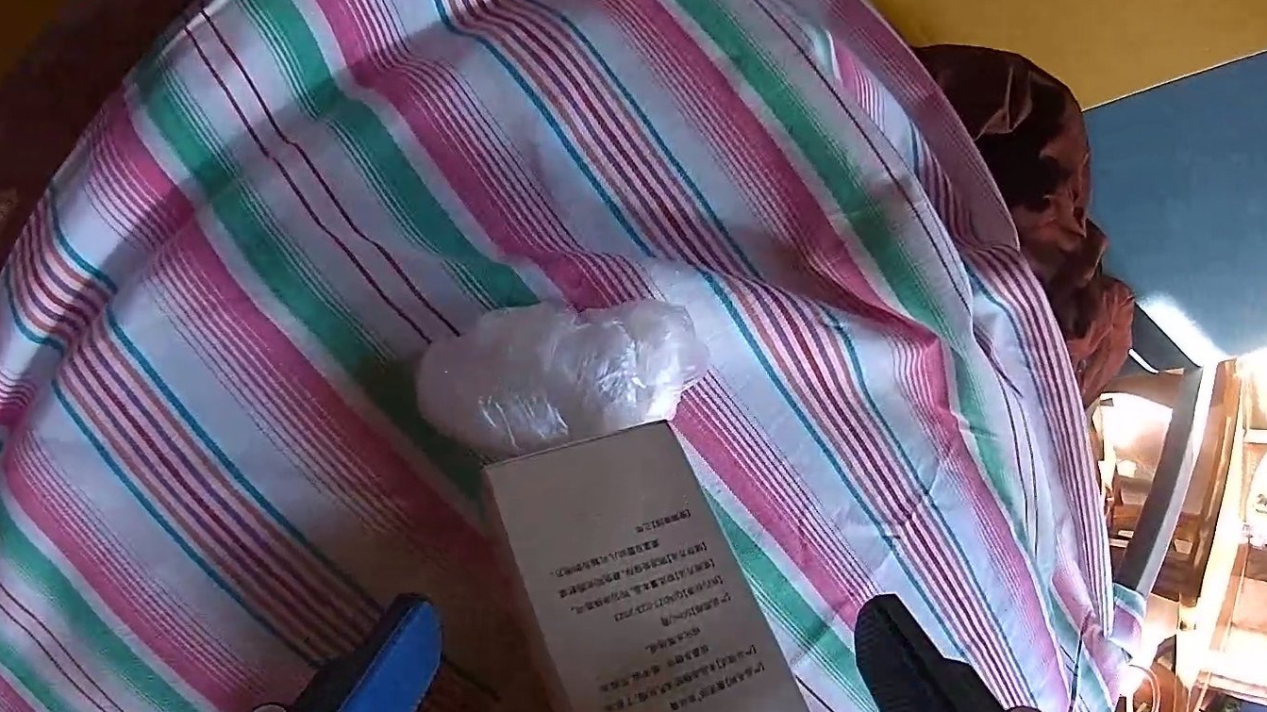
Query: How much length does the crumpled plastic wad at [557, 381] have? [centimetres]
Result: Somewhere around 7.7 cm.
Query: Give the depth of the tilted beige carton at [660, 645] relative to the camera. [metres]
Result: Its depth is about 0.116 m.
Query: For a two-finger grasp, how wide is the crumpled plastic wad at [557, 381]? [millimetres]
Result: Looks like 36 mm.
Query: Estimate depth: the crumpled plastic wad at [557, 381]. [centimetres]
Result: The camera is 13.8 cm from the crumpled plastic wad at [557, 381].
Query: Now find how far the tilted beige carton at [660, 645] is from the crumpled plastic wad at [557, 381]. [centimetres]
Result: Looks like 6.6 cm.
